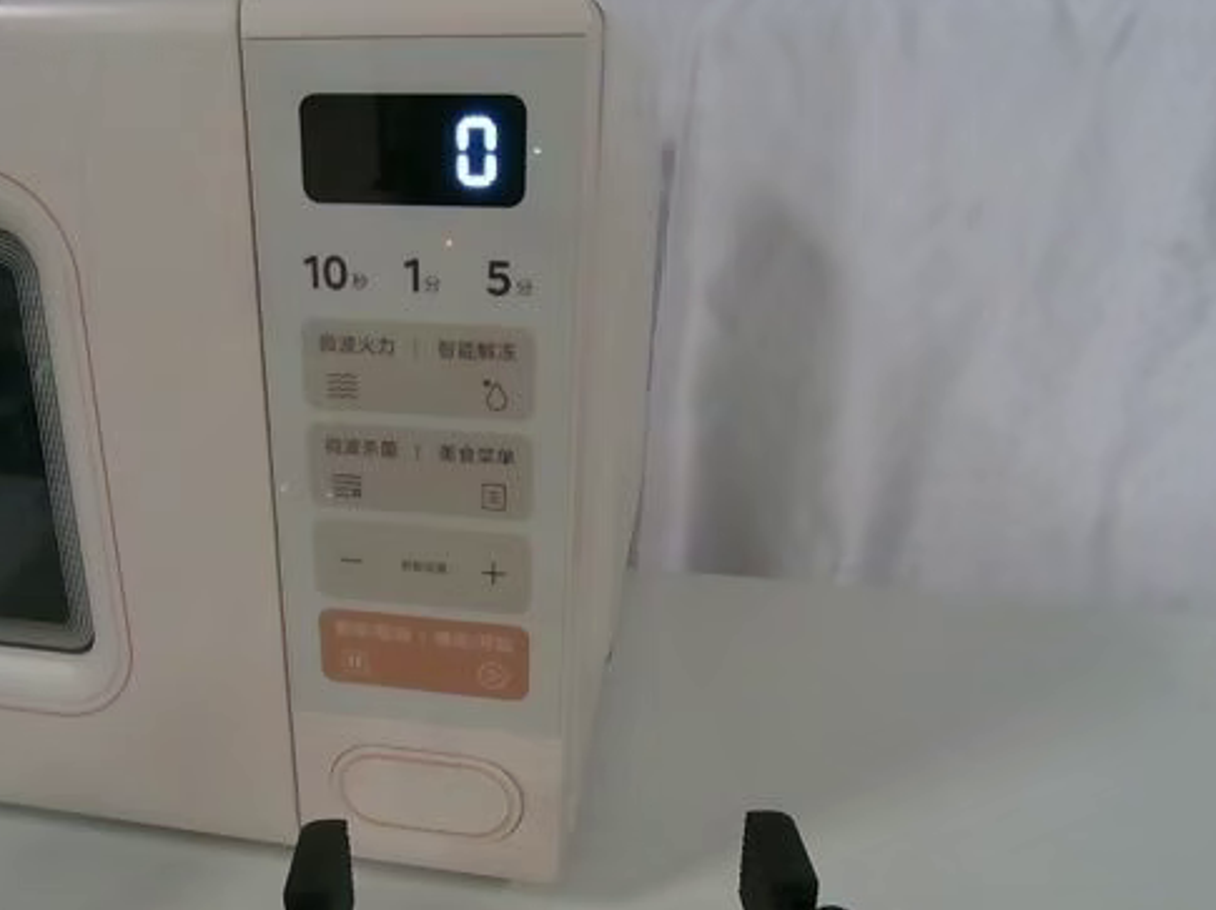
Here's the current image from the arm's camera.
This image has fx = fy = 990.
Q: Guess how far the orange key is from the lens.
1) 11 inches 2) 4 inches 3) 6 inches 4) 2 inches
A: 1) 11 inches
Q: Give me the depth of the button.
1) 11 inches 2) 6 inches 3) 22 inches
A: 1) 11 inches
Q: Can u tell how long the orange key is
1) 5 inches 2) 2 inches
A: 2) 2 inches
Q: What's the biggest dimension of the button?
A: 2 inches
